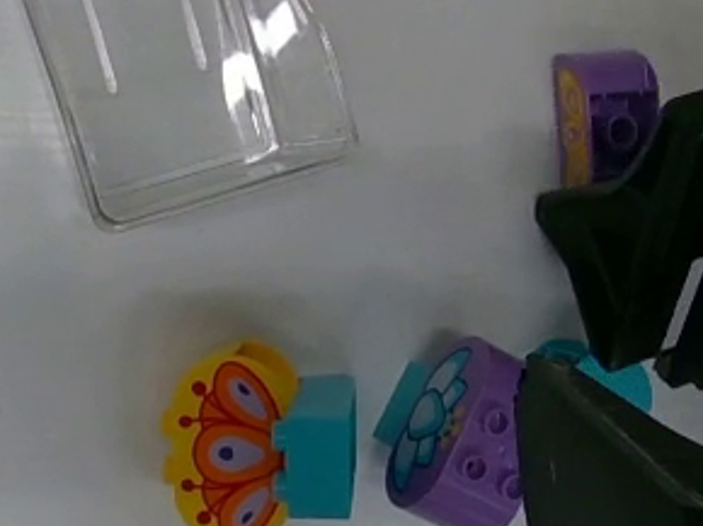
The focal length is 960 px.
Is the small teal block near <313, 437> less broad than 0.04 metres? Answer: Yes.
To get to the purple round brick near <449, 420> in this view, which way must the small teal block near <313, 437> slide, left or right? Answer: Right.
